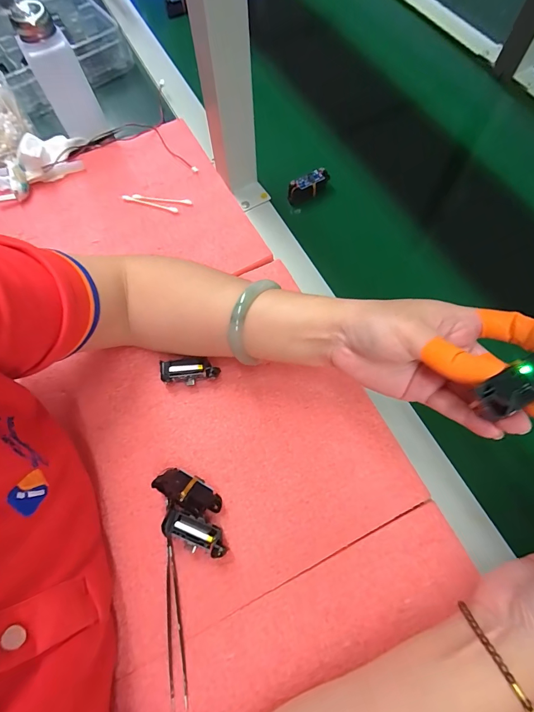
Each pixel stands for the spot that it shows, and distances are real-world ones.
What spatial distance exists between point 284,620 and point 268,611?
0.013 meters

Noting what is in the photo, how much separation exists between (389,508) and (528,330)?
167 millimetres

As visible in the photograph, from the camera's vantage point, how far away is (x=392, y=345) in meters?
0.214

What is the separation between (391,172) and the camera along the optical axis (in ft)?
2.205

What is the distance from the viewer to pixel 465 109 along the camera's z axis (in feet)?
1.794

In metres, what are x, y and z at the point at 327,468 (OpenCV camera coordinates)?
(0.051, 0.095, 0.294)

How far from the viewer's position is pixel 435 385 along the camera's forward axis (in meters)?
0.229

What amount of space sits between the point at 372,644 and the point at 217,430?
19.5 centimetres

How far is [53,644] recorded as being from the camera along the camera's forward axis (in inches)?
7.80

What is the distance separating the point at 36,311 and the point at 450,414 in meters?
0.271

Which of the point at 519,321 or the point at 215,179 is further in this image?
the point at 215,179

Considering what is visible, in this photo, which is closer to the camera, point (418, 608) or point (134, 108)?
point (418, 608)

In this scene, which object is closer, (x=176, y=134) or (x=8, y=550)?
(x=8, y=550)

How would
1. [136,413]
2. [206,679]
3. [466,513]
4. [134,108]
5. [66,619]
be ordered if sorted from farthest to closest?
[134,108]
[136,413]
[466,513]
[206,679]
[66,619]

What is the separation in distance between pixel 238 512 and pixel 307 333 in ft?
0.515

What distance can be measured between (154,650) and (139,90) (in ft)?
2.187

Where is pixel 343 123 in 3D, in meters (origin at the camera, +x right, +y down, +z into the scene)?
(0.135, -0.412, 0.614)

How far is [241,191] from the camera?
417 millimetres

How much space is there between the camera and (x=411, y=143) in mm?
617

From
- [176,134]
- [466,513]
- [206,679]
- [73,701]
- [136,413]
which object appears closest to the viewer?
[73,701]

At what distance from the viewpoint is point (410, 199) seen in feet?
2.301

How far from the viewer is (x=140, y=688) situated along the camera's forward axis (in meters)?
0.244

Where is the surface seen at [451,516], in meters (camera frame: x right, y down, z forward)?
(0.147, 0.128, 0.276)
